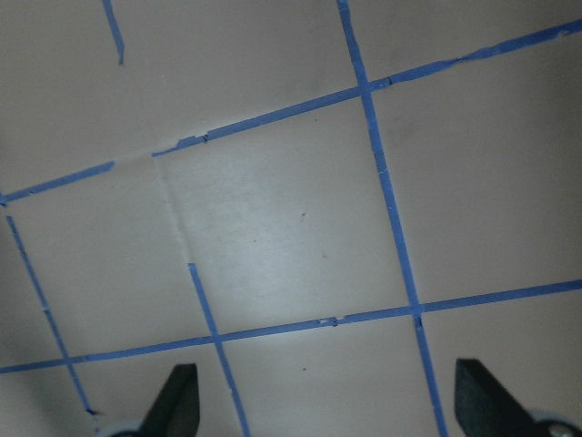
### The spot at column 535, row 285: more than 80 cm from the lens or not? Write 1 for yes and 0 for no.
0

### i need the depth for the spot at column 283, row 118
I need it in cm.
Close to 46.1 cm.

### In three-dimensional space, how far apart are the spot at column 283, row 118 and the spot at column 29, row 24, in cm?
It comes to 32.7 cm.

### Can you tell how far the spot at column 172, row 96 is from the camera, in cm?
48.3 cm or so.

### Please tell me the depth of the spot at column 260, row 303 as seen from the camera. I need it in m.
The spot at column 260, row 303 sits about 0.523 m away.

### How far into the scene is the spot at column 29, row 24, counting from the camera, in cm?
It's about 49.4 cm away.

